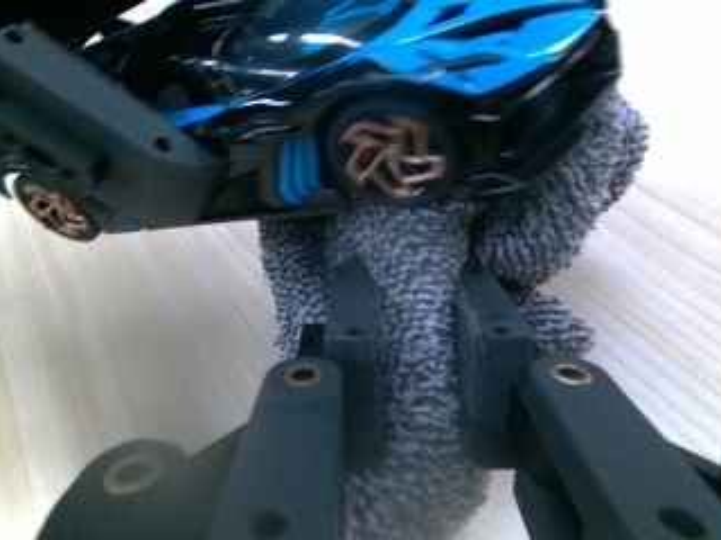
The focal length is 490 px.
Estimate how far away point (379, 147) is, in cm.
7.6
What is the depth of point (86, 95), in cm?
7.8
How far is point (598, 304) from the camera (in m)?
0.176
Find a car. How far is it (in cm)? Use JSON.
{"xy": [406, 104], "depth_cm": 6.9}
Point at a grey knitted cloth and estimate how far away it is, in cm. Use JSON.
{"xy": [413, 500], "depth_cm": 7.9}
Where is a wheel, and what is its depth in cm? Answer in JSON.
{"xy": [390, 145], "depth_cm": 7.5}
